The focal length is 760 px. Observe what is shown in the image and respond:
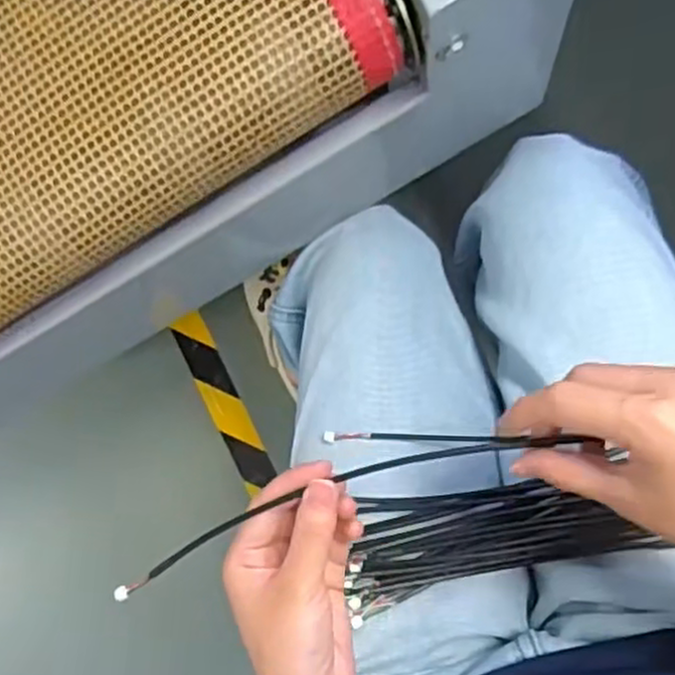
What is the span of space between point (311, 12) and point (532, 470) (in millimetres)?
243

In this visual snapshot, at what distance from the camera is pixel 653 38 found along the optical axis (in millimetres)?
1047

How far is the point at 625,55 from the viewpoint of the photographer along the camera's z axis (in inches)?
41.89

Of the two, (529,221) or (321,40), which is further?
(529,221)

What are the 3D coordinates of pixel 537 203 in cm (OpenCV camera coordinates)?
(12.5, -7.8, 49.9)

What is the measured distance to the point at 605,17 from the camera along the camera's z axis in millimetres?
1064

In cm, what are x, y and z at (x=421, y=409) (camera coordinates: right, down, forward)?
(5.2, 4.7, 47.1)

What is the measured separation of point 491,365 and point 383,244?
11.2 centimetres

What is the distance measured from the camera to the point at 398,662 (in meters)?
0.395

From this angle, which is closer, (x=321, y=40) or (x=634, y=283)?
(x=321, y=40)

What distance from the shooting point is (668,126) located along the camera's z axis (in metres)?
1.039

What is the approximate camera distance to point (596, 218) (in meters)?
0.483

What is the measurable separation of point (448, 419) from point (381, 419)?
43mm

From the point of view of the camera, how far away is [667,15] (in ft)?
3.392

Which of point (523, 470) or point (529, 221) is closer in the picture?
point (523, 470)

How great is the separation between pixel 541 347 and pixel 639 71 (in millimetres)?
728

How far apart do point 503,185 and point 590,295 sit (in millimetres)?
100

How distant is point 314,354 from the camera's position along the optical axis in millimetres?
509

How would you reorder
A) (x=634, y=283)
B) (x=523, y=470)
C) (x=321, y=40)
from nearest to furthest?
(x=523, y=470) < (x=321, y=40) < (x=634, y=283)

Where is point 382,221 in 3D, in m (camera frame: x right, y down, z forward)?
(0.032, -0.074, 0.551)

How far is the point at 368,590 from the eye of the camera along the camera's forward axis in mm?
411

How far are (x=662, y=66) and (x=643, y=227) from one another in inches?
25.82

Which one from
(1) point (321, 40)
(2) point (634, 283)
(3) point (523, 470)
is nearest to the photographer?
(3) point (523, 470)
